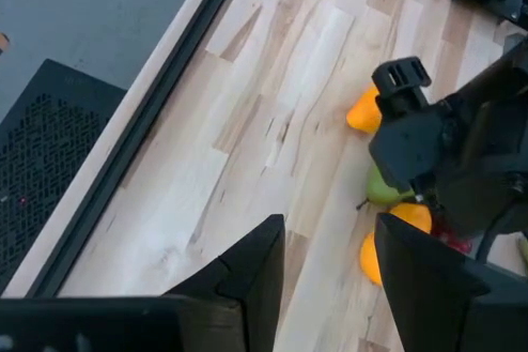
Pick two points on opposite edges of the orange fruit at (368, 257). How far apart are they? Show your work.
Actual size ~ 5.1 cm
Edges: (365, 236), (372, 282)
Size in pixels = sqrt((372 - 365)**2 + (282 - 236)**2) = 47 px
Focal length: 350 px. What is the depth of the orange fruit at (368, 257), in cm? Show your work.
Distance from the camera = focal length * actual size / size in pixels = 350 * 5.1 / 47 = 38.0 cm
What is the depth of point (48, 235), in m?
0.350
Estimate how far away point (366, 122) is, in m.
0.433
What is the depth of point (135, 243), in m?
0.372
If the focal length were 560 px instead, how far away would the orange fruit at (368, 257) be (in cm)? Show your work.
Distance from the camera = focal length * actual size / size in pixels = 560 * 5.1 / 47 = 60.8 cm
